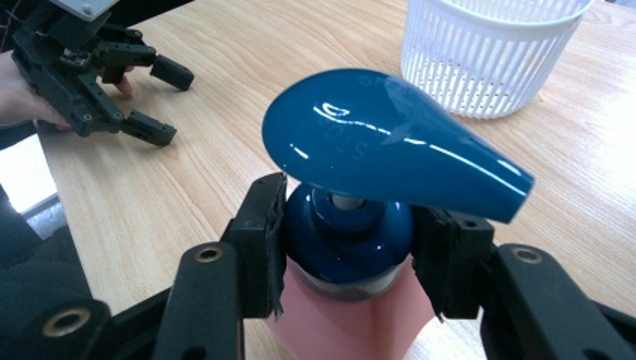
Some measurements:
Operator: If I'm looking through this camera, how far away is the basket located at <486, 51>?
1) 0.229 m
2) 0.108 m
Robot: 1
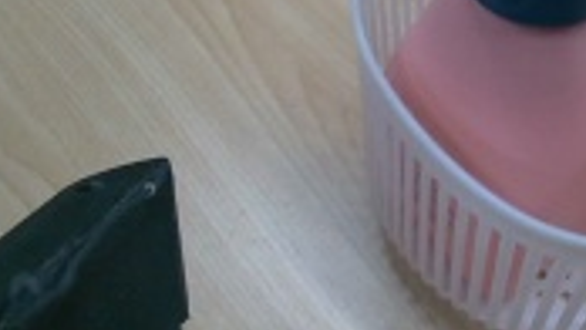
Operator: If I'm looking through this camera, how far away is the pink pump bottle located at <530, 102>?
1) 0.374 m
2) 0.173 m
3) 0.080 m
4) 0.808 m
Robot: 2
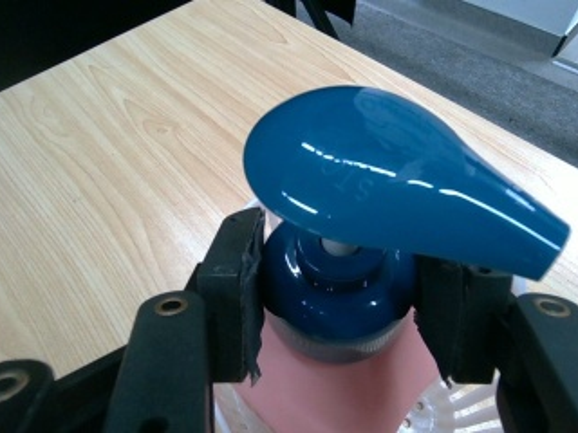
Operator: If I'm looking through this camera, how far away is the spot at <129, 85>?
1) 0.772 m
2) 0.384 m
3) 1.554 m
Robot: 2
